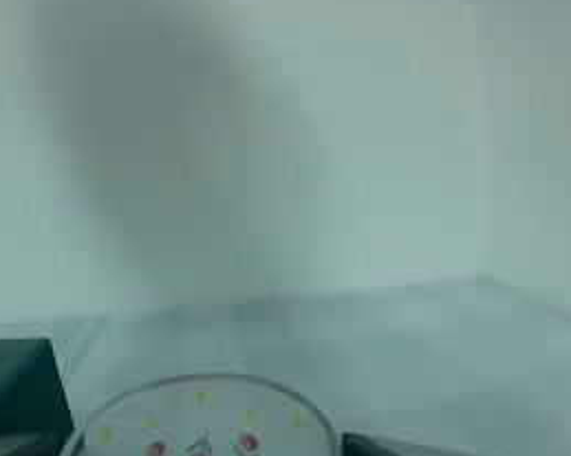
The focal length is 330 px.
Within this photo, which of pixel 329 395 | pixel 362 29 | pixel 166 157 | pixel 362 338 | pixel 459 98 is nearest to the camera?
pixel 329 395

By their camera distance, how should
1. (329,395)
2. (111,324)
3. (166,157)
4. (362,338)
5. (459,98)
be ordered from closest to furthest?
(329,395) → (362,338) → (111,324) → (166,157) → (459,98)

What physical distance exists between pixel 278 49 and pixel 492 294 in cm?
34.3

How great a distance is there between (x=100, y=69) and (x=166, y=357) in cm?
29.8

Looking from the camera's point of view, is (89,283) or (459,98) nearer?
(89,283)

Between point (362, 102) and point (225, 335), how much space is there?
287 millimetres

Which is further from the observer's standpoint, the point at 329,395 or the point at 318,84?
the point at 318,84

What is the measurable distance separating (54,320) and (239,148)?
0.28 m

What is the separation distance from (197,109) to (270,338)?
23.7 centimetres

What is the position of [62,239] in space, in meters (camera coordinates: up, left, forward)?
(-0.006, 0.238, 0.308)

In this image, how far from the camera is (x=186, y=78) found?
327 millimetres

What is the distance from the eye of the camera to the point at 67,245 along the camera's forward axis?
0.31 metres

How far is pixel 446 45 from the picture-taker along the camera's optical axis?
1.294ft

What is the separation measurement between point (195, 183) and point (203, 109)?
78 millimetres

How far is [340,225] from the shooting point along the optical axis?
38.2cm

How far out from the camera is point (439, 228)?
413 mm

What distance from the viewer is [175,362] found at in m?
0.23

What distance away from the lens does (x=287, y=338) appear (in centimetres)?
26.8

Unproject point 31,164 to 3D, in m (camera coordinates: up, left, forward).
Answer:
(0.079, 0.265, 0.292)

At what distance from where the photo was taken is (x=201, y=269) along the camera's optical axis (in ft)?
1.15

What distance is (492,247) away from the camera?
1.413ft

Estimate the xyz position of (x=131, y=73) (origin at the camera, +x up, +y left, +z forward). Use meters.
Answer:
(0.166, 0.150, 0.312)

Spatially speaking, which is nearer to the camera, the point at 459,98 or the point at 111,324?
the point at 111,324
